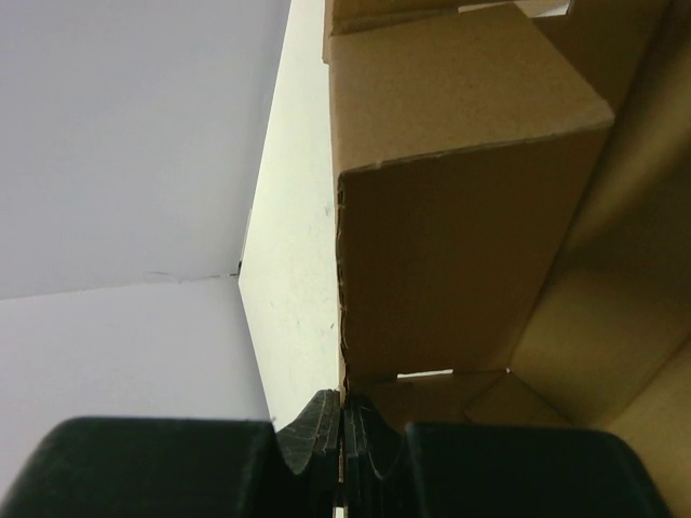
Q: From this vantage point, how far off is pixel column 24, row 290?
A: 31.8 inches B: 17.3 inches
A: A
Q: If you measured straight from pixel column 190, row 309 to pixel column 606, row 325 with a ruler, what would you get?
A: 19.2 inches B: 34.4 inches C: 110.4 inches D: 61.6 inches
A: B
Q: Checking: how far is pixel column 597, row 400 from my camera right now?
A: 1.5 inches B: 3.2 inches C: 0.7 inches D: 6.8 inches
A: D
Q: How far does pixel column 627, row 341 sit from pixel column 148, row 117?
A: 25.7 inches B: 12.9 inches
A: A
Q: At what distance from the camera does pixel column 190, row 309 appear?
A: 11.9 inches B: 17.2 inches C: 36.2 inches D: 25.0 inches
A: C
